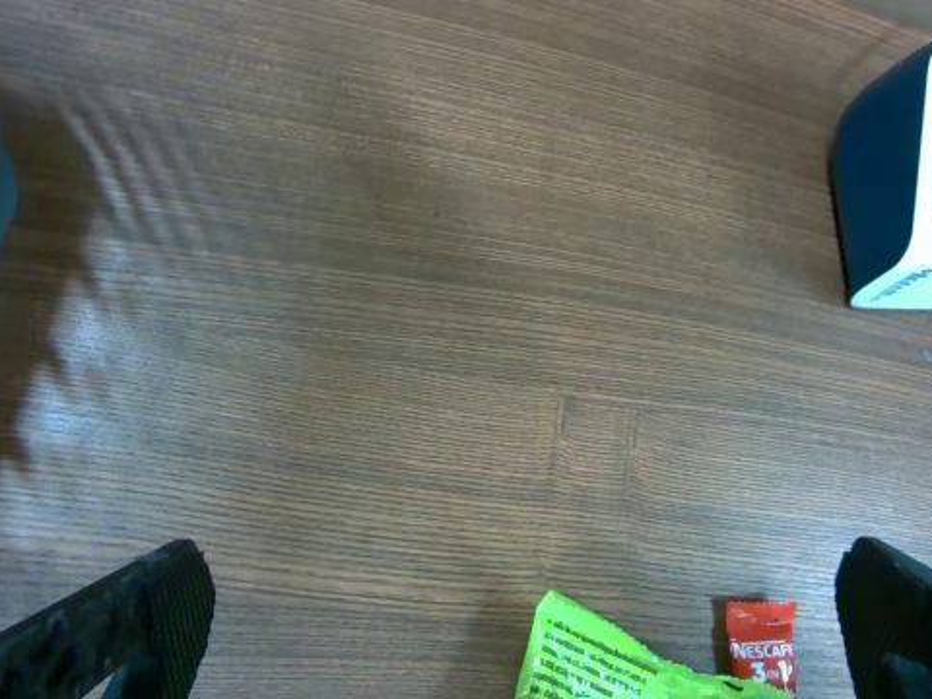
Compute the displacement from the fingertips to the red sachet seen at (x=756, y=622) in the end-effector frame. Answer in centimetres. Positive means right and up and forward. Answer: +10.5, -16.7, +13.4
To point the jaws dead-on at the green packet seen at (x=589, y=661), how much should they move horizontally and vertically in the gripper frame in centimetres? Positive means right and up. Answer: +2.4, -14.5
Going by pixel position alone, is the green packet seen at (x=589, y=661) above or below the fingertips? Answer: below
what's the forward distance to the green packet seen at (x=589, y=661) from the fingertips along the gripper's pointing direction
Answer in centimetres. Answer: 9.7
